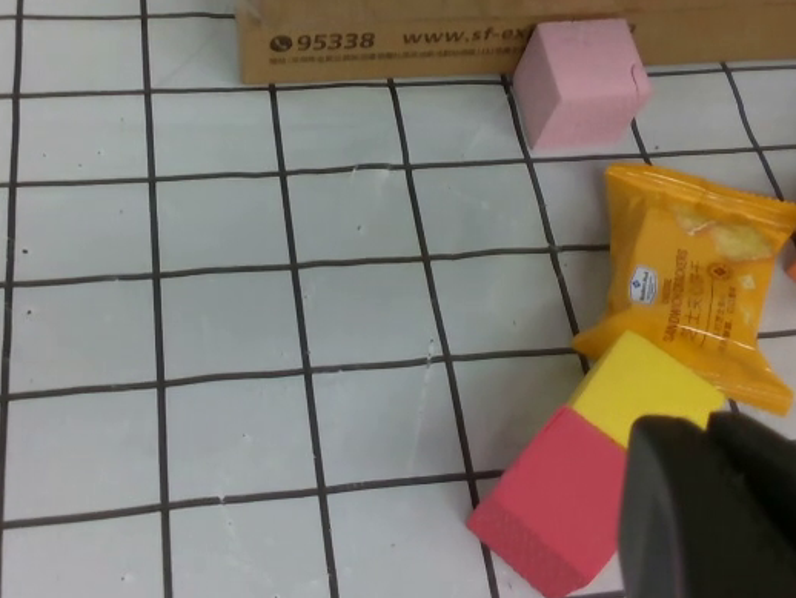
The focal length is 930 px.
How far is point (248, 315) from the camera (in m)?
0.33
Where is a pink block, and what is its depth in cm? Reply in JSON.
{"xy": [581, 82], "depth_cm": 35.7}
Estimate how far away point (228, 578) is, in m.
0.29
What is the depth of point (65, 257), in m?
0.34
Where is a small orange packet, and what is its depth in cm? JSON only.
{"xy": [698, 243], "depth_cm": 33.4}
